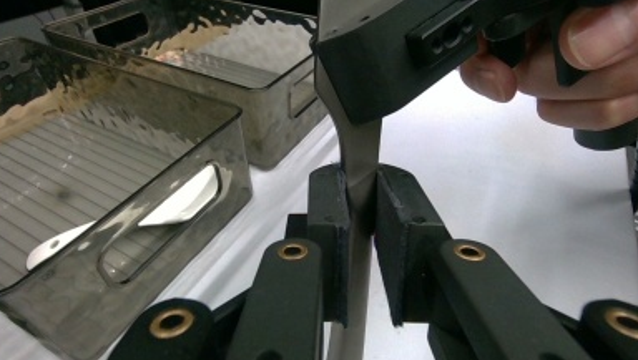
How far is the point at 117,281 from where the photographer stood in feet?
0.607

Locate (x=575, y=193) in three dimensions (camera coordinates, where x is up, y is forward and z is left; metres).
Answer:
(-0.011, 0.286, -0.209)

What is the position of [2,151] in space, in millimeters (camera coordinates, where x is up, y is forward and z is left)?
(25, 325, 284)

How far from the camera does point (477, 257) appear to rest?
6.7 centimetres

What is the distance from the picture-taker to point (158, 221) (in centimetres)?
23.6

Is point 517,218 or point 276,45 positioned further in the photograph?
point 276,45

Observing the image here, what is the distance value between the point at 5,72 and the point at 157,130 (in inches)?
6.14

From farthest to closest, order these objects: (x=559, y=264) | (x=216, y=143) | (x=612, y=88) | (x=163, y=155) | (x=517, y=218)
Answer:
(x=163, y=155) → (x=517, y=218) → (x=559, y=264) → (x=216, y=143) → (x=612, y=88)

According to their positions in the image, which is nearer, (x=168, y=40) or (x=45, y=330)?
(x=45, y=330)

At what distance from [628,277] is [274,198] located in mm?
246

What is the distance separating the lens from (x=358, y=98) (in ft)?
0.254

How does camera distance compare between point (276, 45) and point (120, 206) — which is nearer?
point (120, 206)

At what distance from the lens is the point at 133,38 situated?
1.378 feet

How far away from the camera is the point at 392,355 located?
0.194 m

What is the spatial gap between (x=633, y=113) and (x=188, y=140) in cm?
27.4

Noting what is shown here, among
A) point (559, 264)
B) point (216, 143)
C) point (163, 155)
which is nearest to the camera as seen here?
point (216, 143)

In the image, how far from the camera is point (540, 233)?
25.6 centimetres

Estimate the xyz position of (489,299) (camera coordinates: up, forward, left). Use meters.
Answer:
(-0.019, 0.057, -0.027)

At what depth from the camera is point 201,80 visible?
26.6cm

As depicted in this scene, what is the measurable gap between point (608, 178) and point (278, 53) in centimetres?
34.6

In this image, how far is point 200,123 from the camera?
26.5 centimetres

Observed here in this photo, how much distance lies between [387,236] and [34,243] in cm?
27.6

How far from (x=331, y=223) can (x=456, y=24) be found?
58 millimetres
